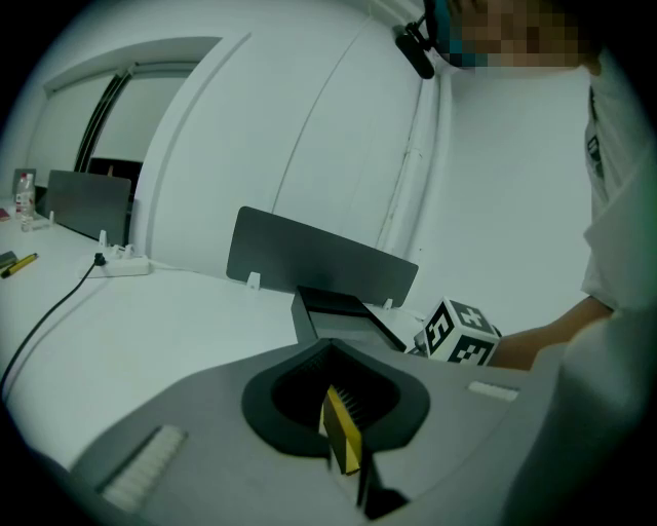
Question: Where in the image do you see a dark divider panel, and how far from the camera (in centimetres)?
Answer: <318, 262>, 54.2 cm

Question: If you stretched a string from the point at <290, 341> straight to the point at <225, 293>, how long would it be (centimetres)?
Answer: 24.9 cm.

